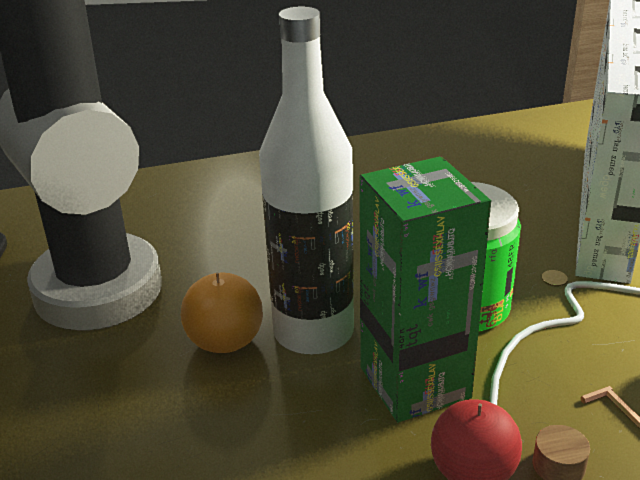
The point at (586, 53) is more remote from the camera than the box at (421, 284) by 165 centimetres.
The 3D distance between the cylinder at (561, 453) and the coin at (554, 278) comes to 25 centimetres.
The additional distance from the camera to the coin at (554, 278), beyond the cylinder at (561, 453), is 22 centimetres.
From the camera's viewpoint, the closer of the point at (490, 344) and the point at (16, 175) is the point at (490, 344).
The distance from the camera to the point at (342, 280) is 72 centimetres.
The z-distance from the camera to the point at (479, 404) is 60 centimetres.
